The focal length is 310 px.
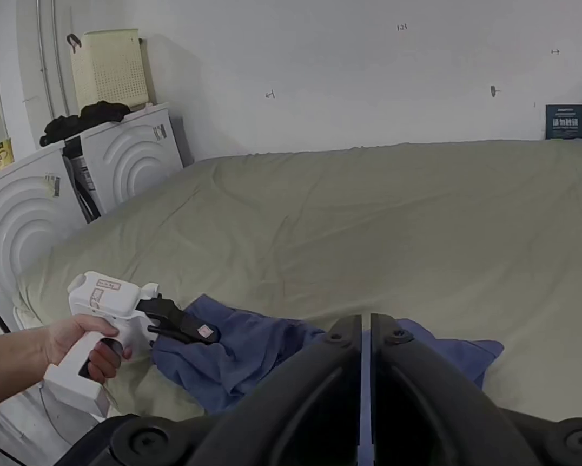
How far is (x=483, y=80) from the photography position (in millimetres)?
896

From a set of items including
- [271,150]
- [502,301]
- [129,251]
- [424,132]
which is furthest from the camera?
[271,150]

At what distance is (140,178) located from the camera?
141.0cm

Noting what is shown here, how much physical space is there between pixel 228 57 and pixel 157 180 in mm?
708

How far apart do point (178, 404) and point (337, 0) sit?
1346mm

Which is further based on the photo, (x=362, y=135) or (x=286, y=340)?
(x=362, y=135)

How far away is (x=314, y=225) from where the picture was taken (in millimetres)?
663

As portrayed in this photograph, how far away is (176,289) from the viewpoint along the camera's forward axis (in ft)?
1.91

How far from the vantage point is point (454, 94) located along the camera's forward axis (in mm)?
978

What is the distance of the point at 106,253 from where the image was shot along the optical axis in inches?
31.92

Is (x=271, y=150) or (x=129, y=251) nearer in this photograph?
(x=129, y=251)

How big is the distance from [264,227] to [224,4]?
1.21m

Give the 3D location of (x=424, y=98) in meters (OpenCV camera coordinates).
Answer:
(0.513, -0.528, 1.041)

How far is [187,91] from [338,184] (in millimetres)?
1201

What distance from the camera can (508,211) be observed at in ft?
1.66

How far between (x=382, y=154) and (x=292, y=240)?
57.5 centimetres

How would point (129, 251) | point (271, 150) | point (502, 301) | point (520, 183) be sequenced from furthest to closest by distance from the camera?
point (271, 150), point (129, 251), point (520, 183), point (502, 301)

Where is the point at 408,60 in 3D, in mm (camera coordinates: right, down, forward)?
(434, -665, 994)

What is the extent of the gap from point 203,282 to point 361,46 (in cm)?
104.9

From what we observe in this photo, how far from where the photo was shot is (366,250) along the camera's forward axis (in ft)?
1.77

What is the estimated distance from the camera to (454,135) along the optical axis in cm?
105.8

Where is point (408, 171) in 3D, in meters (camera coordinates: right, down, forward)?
(0.334, -0.175, 0.819)

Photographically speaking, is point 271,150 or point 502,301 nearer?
point 502,301
